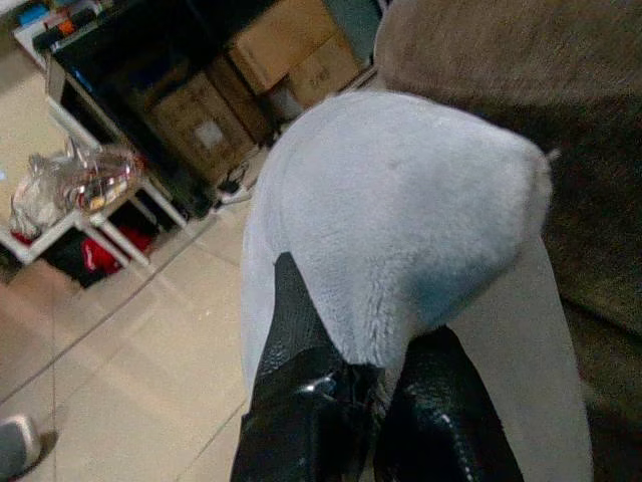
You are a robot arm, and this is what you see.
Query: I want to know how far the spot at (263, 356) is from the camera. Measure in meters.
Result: 0.065m.
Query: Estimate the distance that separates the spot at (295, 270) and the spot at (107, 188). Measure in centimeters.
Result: 148.9cm.
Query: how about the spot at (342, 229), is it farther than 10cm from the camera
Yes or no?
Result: No.
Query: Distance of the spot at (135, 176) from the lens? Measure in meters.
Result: 1.382m.
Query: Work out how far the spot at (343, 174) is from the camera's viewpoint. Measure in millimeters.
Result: 67mm.
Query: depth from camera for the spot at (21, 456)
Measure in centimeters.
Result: 87.5cm.
